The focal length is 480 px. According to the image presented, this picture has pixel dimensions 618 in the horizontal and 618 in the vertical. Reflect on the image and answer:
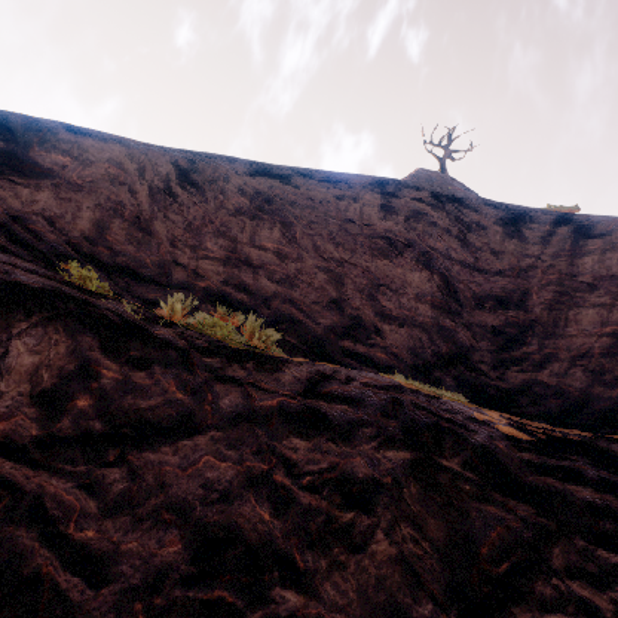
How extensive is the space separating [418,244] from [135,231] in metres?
5.71

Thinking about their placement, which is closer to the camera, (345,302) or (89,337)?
(89,337)

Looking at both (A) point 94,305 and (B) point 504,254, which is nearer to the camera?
(A) point 94,305

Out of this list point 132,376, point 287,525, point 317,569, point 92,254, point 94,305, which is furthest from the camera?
point 92,254

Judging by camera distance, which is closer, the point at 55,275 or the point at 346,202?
the point at 55,275

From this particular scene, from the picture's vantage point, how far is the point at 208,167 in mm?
9494

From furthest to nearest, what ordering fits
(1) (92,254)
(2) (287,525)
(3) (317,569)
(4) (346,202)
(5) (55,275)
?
(4) (346,202)
(1) (92,254)
(5) (55,275)
(2) (287,525)
(3) (317,569)

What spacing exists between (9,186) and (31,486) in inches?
204

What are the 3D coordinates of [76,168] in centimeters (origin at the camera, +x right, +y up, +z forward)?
(-374, 225, 748)

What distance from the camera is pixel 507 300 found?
32.6ft

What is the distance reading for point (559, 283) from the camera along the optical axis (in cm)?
1007

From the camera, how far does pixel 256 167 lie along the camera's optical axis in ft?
35.7

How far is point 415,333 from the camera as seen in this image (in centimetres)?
843

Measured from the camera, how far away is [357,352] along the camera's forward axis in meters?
7.49

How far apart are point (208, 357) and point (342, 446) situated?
5.04ft

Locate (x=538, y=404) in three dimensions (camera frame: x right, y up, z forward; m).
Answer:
(3.62, -1.52, 7.69)

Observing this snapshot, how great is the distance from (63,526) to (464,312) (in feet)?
27.1

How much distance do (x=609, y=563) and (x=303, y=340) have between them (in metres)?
4.51

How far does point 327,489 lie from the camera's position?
3.54 metres

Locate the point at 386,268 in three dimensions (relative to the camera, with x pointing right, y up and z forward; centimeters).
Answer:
(152, 80, 945)

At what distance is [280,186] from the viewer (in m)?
10.3

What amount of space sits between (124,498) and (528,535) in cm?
294

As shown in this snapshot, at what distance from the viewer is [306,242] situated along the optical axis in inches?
364
